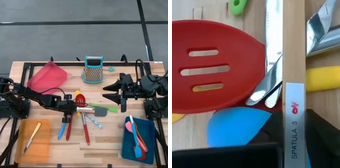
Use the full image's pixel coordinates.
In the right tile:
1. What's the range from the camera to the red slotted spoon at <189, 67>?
About 136 millimetres.
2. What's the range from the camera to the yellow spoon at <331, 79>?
About 114 millimetres.
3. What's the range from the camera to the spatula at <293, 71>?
About 107 millimetres.
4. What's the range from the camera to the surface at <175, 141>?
About 156 millimetres.
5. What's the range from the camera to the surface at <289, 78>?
About 106 millimetres.
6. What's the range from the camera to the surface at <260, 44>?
About 136 millimetres.
